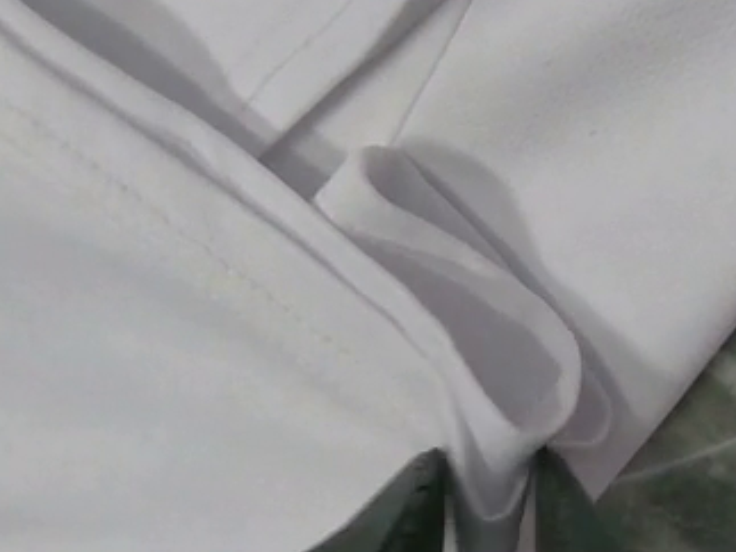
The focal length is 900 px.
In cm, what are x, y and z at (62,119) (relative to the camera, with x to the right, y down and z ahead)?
(-5.6, -2.8, 18.2)

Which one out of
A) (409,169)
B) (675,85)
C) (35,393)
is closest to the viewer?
(675,85)

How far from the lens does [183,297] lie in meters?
0.18

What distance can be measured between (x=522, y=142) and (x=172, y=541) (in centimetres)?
13.0

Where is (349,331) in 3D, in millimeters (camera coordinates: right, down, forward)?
(-3, 10, 158)

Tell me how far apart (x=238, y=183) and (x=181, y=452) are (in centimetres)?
6.8

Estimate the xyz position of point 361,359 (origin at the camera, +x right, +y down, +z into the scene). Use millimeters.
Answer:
(-1, 15, 159)

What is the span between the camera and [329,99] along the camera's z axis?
16.3 centimetres

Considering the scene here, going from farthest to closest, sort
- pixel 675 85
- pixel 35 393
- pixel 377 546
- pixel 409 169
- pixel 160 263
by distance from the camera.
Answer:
pixel 35 393 → pixel 160 263 → pixel 409 169 → pixel 675 85 → pixel 377 546

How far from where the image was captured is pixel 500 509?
151 millimetres

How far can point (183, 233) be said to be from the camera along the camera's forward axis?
0.17 m

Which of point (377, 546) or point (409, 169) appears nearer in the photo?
point (377, 546)

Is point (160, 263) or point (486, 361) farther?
point (160, 263)

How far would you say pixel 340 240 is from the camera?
6.07 inches

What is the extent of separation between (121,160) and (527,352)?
83 mm

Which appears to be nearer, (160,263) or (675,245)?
(675,245)

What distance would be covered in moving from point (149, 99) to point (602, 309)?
9.0cm

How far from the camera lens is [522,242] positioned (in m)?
0.15

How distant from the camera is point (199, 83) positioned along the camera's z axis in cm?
17.5

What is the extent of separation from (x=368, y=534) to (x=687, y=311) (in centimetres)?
6.4

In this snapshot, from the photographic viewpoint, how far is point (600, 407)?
0.14m

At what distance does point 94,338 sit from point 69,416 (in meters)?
0.03

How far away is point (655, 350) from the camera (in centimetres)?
14.0
